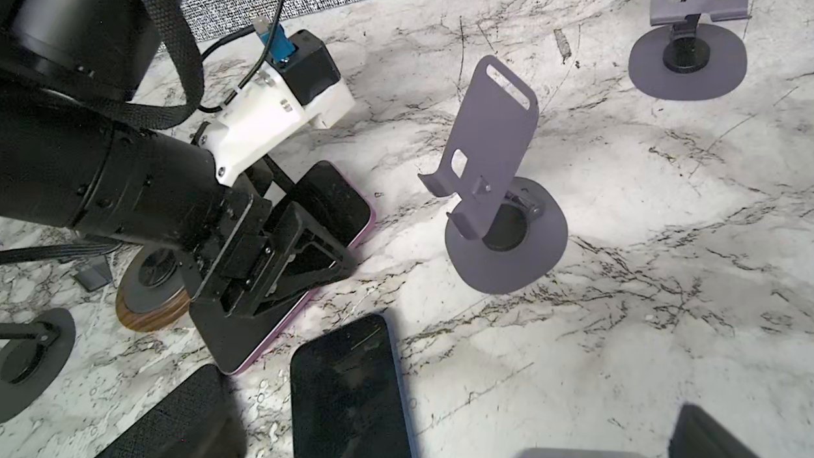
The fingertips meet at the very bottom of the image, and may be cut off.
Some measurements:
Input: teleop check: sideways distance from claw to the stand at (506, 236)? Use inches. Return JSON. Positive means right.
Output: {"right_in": 1.1}
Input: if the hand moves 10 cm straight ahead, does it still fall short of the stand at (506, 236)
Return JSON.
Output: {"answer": true}
